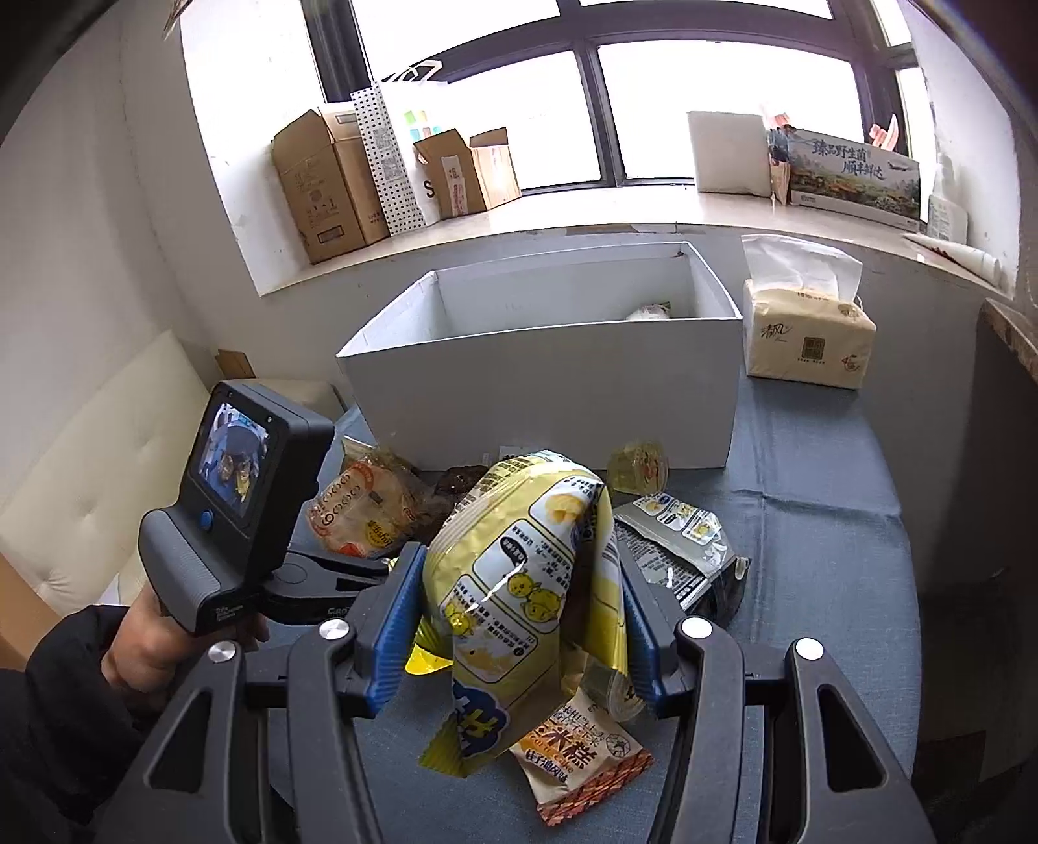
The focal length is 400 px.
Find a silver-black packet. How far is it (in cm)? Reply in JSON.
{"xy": [682, 552], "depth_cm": 17.8}
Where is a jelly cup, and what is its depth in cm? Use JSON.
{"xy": [639, 465], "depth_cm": 25.5}
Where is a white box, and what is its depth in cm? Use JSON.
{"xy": [552, 384], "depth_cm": 25.5}
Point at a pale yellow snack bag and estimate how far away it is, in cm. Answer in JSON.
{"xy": [519, 585], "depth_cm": 9.2}
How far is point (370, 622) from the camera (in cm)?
8.0
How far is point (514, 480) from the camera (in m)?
0.11
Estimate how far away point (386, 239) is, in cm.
80.0
